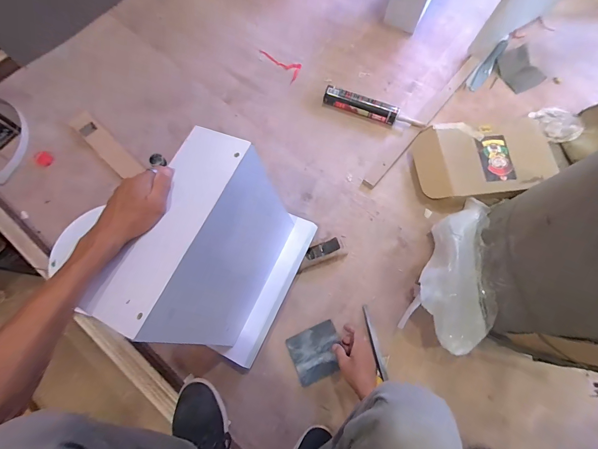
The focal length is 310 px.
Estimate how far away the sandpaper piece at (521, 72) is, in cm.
92.8
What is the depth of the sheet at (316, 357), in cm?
69.4
